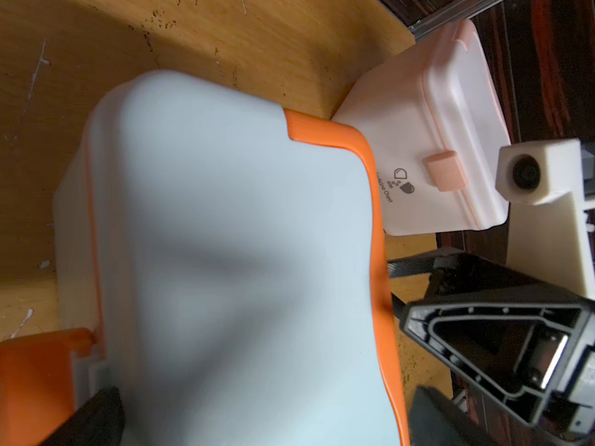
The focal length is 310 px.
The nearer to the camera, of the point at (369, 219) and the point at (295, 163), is the point at (295, 163).
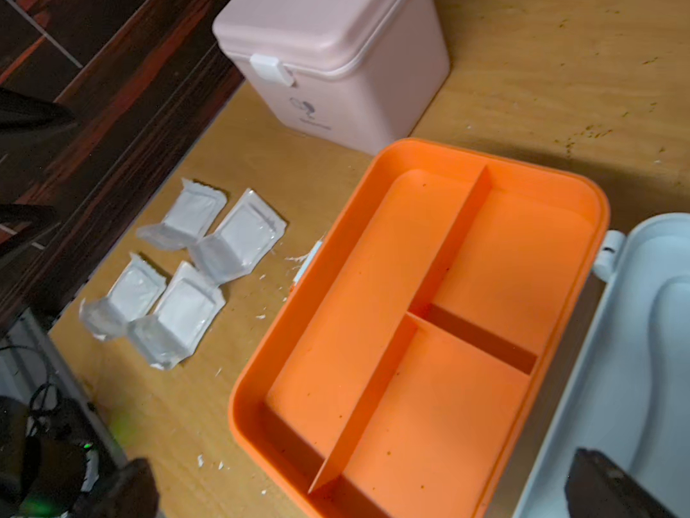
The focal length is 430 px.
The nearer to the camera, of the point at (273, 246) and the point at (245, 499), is the point at (245, 499).
